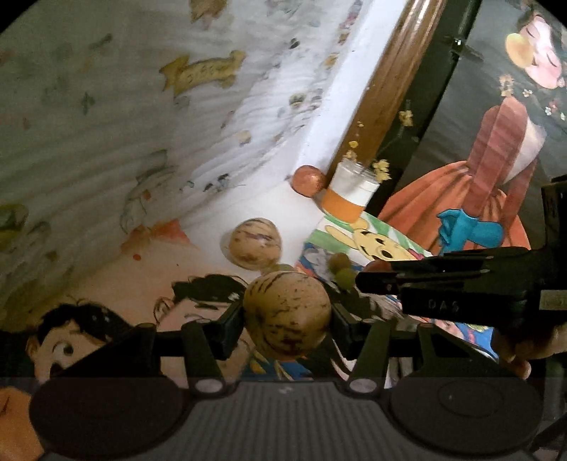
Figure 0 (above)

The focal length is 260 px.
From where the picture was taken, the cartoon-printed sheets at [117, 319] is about fifteen centimetres away.
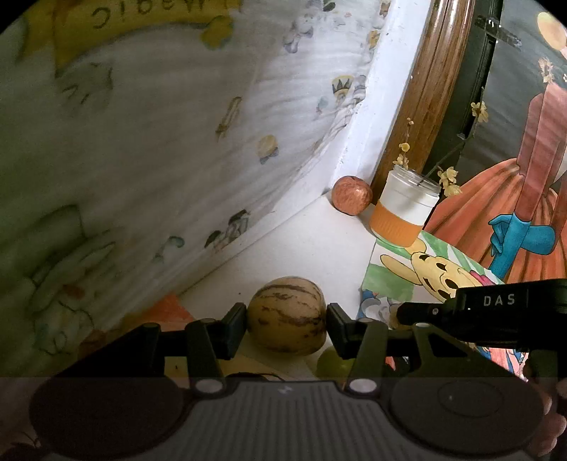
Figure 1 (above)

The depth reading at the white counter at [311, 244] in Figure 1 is thirty centimetres.
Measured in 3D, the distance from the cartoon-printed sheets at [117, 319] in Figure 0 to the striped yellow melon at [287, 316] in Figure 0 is twelve centimetres.
